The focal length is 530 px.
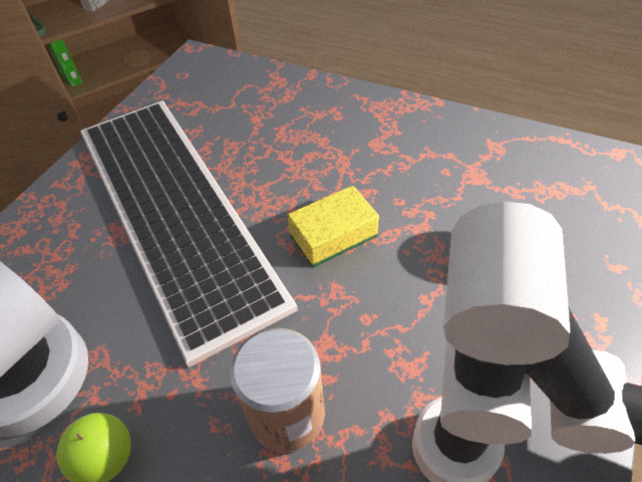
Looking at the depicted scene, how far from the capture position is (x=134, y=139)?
30.05 inches

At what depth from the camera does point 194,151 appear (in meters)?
0.741

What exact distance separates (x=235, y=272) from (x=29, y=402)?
0.777 feet

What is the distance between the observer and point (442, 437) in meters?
0.436

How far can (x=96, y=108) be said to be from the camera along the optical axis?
6.423 feet

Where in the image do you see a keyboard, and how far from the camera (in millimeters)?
(186, 234), 644 millimeters

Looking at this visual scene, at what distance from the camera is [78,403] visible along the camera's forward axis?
21.05 inches

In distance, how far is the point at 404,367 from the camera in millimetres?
543

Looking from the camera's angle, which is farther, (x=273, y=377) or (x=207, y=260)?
(x=207, y=260)

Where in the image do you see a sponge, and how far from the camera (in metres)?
[333,226], 0.611 metres

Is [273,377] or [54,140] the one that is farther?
[54,140]

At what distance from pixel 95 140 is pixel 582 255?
666mm

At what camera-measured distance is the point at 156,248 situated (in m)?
0.632

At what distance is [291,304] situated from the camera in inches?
22.79

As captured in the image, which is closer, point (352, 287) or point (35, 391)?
point (35, 391)

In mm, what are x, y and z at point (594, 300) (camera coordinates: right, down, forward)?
(300, 66, 581)

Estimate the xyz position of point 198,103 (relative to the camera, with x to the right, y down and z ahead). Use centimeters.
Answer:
(-19.3, -21.5, 83.1)

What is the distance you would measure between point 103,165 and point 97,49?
1341mm

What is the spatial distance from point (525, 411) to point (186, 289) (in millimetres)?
383

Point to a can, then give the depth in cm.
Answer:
[280,388], 41.9 cm
